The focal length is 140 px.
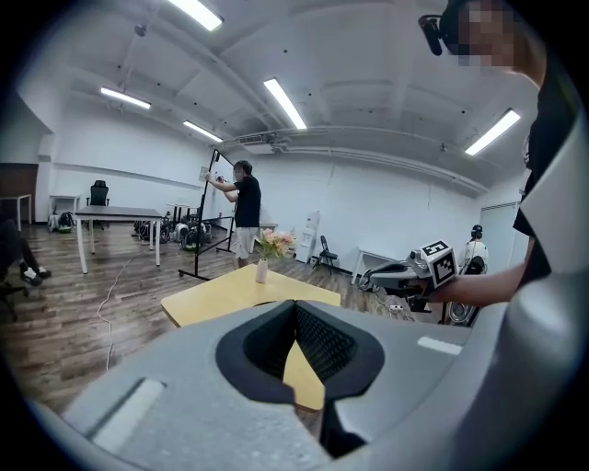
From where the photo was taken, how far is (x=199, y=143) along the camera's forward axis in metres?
3.994

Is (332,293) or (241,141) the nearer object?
(332,293)

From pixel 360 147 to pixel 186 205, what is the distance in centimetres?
567.9

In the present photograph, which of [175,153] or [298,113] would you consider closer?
[298,113]

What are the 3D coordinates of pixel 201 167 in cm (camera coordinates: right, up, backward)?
(-348.9, 246.0, -441.1)

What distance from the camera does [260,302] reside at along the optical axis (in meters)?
0.568

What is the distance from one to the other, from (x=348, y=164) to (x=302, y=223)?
207.3 centimetres

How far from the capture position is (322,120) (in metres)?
3.038

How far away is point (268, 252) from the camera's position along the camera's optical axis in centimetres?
67.9

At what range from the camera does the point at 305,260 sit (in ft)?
11.729

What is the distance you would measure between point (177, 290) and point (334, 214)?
11.612ft

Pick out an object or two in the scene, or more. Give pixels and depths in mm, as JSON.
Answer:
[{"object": "table", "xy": [230, 296], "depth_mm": 548}]

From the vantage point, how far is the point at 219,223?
16.971 feet

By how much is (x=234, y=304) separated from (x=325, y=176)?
383.4cm

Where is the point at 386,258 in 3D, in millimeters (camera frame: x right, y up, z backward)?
(2045, -574, -2683)

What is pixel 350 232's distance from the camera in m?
3.375

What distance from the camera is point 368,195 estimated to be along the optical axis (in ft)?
10.503

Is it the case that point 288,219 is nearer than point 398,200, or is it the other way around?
point 398,200
